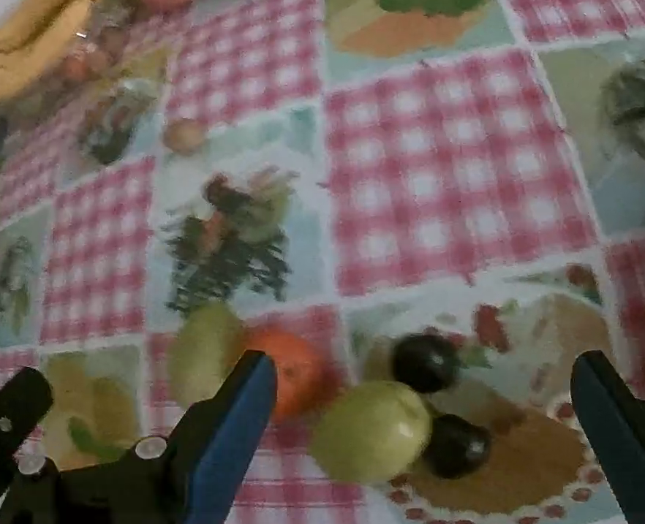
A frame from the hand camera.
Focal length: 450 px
Prompt: distance camera the spot at pixel (598, 52)
(in metres) Format: JSON
Response: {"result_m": 0.198}

Prompt: Which one is farther, camera-wise: the spot at pixel (559, 469) or the spot at pixel (369, 337)? Format: JSON
Response: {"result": "spot at pixel (369, 337)"}

Prompt: Is the spot at pixel (583, 473) at a shallower depth than the spot at pixel (303, 495)? Format: JSON
Response: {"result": true}

Prompt: How far is it from the spot at pixel (369, 337) over to the spot at pixel (303, 495) (metres)? Format: JSON
Response: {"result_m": 0.084}

